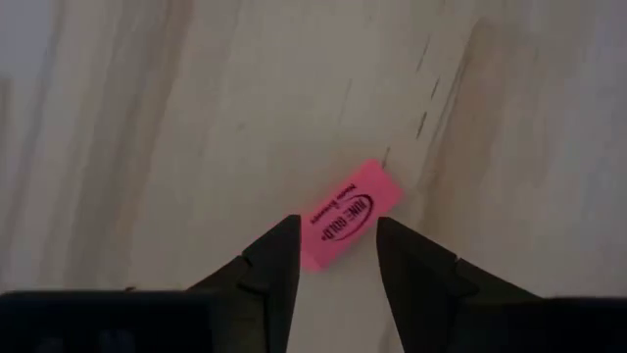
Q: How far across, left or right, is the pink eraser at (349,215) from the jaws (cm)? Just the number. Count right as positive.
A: +0.3
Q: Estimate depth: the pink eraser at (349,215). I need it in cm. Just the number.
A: 12.6
